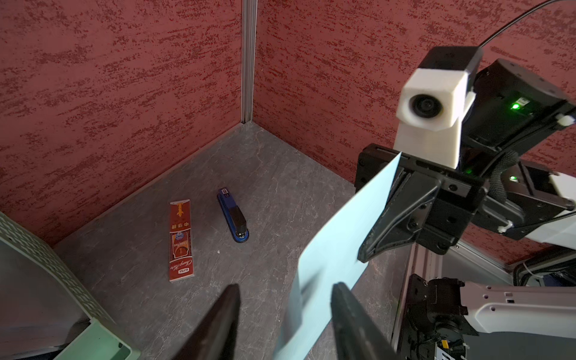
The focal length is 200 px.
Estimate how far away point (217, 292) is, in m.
0.45
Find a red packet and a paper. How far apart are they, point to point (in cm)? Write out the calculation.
Red packet: pixel (181, 270), depth ~ 44.7 cm
Paper: pixel (328, 264), depth ~ 11.4 cm
Offset across the image ~ 29.4 cm
Depth offset = 44.7 - 11.4 = 33.3 cm
Straight-line distance = sqrt(offset across the image**2 + depth offset**2) = sqrt(29.4**2 + 33.3**2) = 44.4 cm
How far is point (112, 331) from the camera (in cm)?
33.2
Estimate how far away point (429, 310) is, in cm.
39.8
